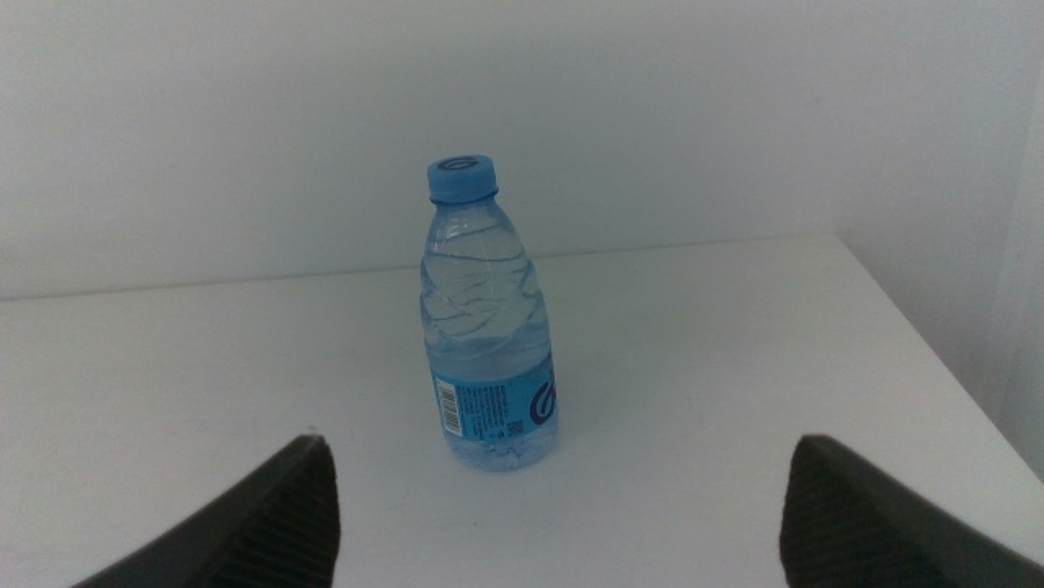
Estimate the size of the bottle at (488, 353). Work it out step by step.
Real size ≈ 15.9 cm
Endpoints: (464, 157), (503, 469)
Size in pixels = √((503 - 464)² + (469 - 157)²) = 314 px
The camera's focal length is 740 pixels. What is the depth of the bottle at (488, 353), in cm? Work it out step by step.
Depth = focal length · real size / size in pixels = 740 · 15.9 / 314 = 37.5 cm
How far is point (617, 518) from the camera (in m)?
0.353
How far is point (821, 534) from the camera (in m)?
0.105
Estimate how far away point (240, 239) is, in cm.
66.0
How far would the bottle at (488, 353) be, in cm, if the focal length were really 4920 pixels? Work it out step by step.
Depth = focal length · real size / size in pixels = 4920 · 15.9 / 314 = 249.1 cm
